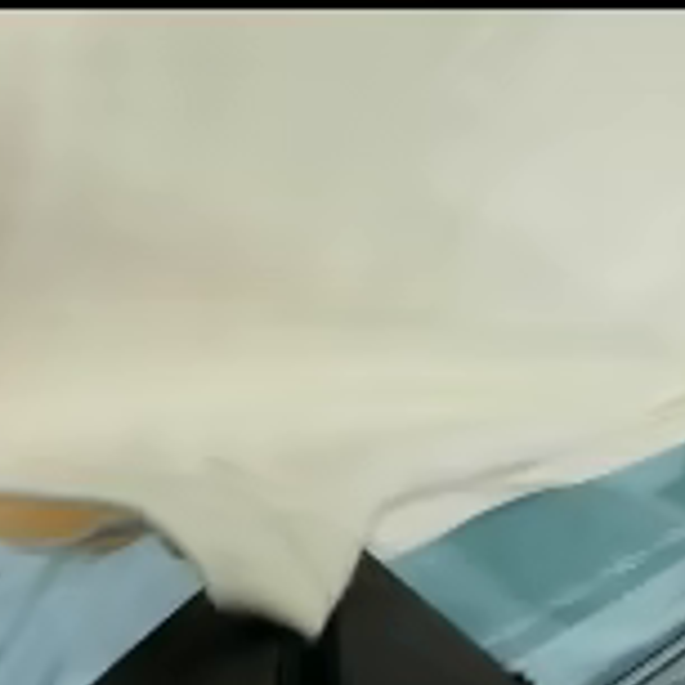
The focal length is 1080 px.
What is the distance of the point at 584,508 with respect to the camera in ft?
1.171

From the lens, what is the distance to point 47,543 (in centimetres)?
20.2

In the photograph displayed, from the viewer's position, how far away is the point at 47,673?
0.709ft

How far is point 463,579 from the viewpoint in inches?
12.76

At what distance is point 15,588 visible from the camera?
20.2 centimetres

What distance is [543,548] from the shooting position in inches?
13.79

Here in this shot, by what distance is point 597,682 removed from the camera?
0.434m
